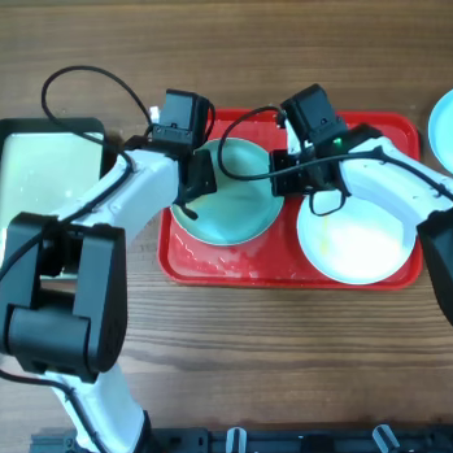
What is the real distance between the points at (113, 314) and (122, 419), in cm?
19.9
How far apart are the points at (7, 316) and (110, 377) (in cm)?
13.5
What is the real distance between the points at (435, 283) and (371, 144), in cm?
19.0
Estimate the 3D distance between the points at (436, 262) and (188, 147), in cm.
32.6
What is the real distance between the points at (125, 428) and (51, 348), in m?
0.207
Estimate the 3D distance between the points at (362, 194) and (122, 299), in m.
0.301
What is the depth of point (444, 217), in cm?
52.1
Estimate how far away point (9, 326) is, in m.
0.480
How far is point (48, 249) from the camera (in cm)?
51.1
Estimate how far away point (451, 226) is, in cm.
51.2
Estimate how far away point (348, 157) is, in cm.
66.7
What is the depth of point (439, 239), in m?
0.509
